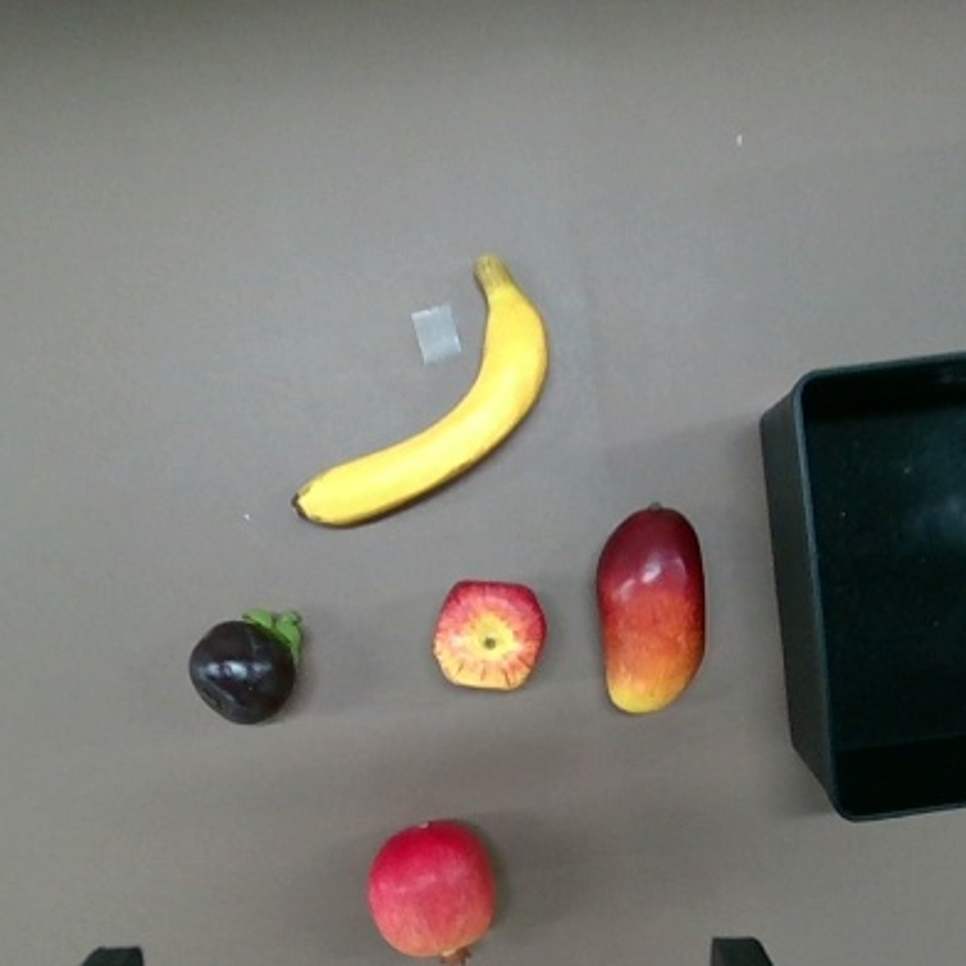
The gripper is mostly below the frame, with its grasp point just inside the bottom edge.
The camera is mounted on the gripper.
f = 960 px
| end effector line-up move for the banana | 5 cm left / 10 cm up. |
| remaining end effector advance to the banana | 40 cm. |
